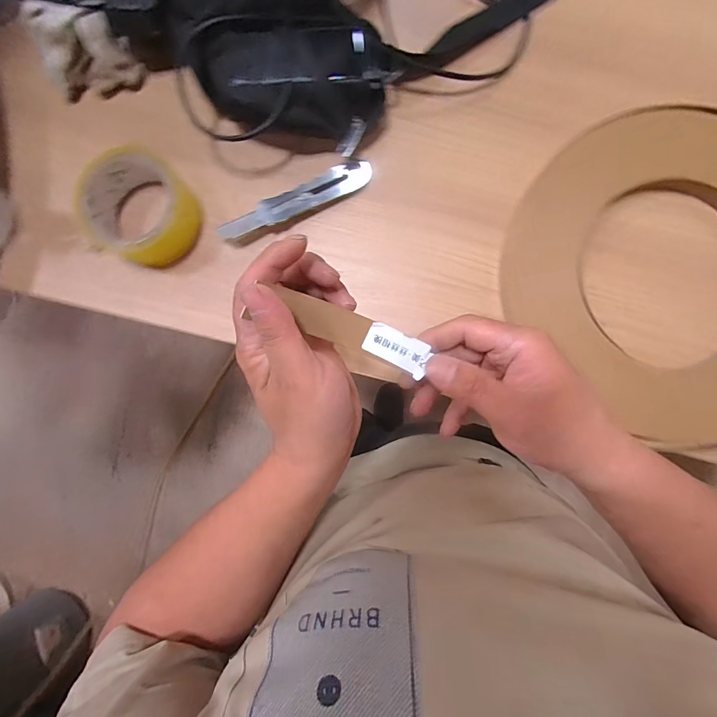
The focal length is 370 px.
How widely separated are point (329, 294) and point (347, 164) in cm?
21.8

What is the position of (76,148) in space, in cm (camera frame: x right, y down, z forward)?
(-30.8, -23.0, 40.2)

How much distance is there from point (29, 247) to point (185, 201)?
0.184 metres

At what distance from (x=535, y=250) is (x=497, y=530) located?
272 millimetres

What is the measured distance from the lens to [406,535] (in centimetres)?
23.8

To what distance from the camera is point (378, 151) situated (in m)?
0.381

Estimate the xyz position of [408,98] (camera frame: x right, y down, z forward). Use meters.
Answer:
(0.052, -0.270, 0.383)

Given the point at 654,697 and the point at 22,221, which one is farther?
the point at 22,221

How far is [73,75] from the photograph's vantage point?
37.7 cm

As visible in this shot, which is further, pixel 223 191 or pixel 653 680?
pixel 223 191

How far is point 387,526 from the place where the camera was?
25.8cm

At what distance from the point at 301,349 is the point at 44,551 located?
5.285 ft

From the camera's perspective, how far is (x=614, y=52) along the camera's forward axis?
0.386 metres

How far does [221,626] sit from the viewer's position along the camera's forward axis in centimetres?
25.1

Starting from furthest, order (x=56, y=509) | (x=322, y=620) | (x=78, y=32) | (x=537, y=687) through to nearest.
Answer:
(x=56, y=509)
(x=78, y=32)
(x=322, y=620)
(x=537, y=687)

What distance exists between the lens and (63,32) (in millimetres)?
361

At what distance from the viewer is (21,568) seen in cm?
122.8

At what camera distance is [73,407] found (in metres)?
1.308

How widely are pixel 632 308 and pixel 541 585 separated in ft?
0.991

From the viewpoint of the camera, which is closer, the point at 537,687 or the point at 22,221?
the point at 537,687

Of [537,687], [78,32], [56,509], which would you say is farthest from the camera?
[56,509]

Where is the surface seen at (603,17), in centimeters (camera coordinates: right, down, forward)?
(25.8, -35.9, 38.7)

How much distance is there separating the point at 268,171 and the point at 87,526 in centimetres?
142.0
